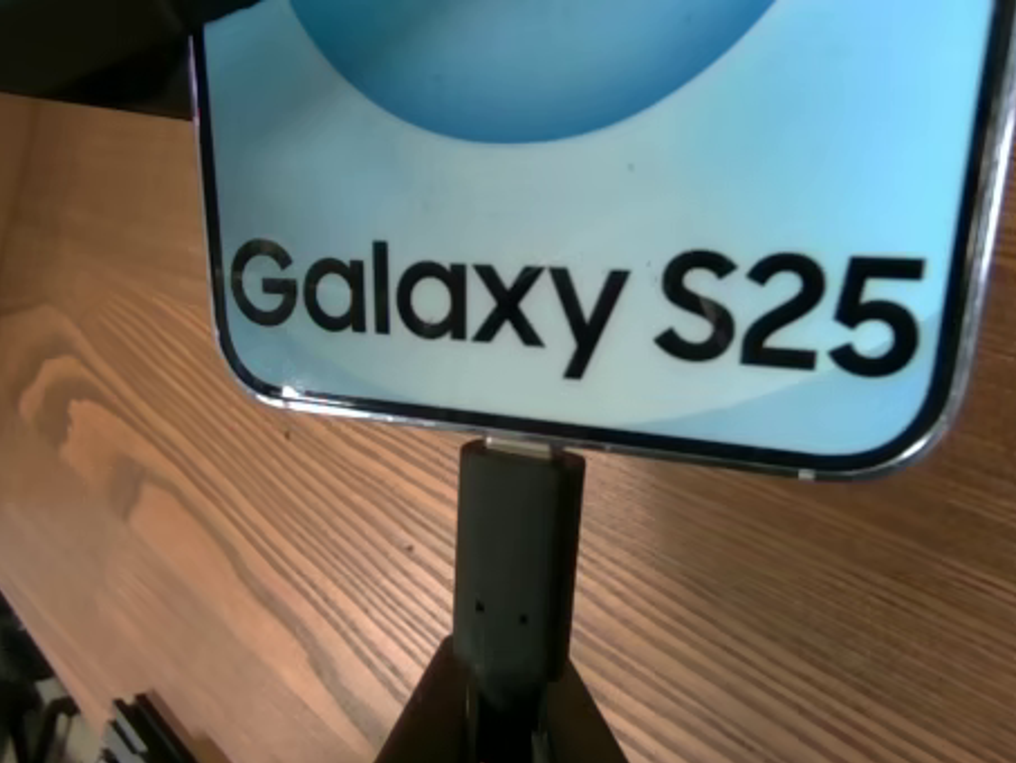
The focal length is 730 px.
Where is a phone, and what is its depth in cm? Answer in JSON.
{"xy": [602, 203], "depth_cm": 5.9}
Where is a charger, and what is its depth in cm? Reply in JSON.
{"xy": [516, 586], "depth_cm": 7.5}
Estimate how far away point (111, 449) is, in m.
0.49
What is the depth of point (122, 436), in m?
0.48
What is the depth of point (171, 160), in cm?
47.5
